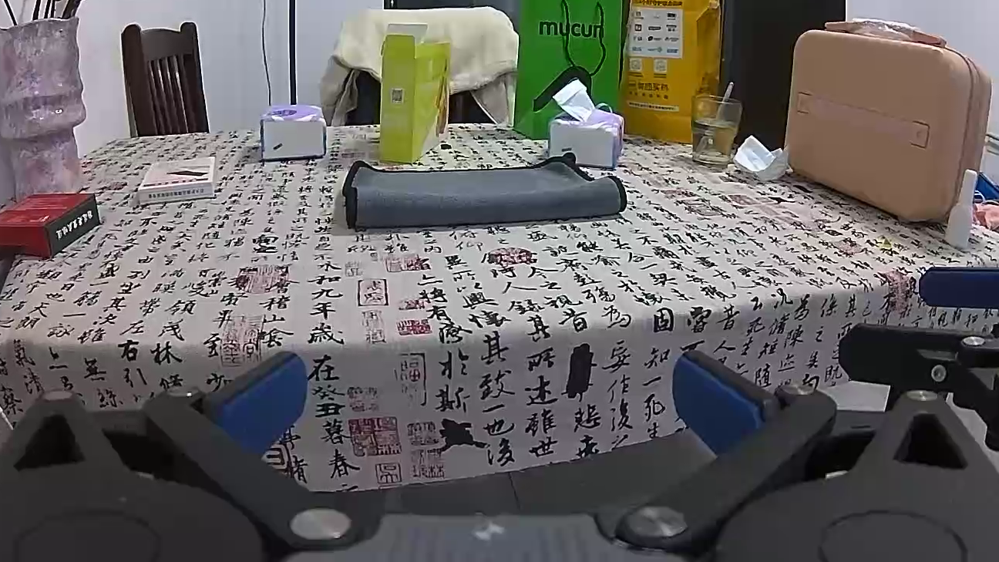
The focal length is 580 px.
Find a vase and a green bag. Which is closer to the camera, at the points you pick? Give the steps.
Vase: pixel (36, 106), depth: about 54.5 cm
Green bag: pixel (568, 56), depth: about 98.2 cm
Comparison: 54.5 < 98.2
Answer: vase
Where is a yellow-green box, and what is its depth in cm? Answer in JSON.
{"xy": [414, 99], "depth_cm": 78.0}
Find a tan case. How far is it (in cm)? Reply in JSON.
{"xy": [888, 133], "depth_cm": 61.8}
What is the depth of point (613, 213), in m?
0.617
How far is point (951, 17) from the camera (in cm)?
248.6
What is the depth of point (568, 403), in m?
0.403
